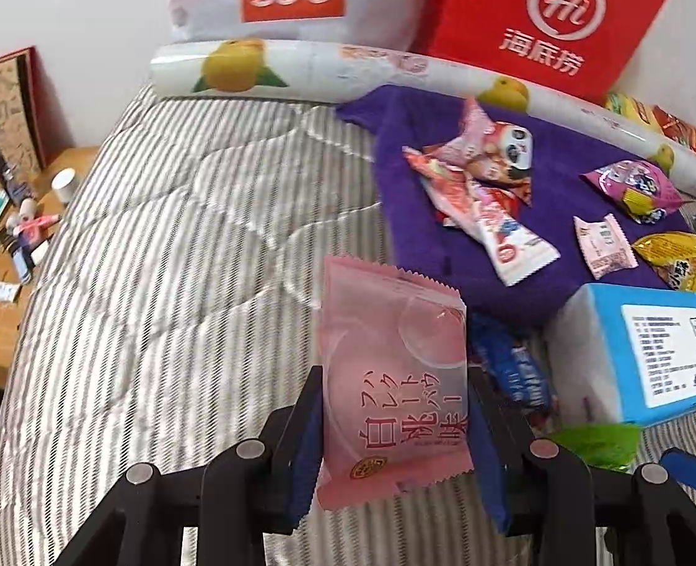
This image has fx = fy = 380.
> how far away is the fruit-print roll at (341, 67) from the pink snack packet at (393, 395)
approx. 282 millimeters
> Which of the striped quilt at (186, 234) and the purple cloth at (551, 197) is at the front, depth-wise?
the striped quilt
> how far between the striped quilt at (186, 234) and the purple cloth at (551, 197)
approx. 304 millimeters
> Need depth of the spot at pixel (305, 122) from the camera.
approx. 313 millimeters
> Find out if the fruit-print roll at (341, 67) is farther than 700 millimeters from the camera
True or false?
false
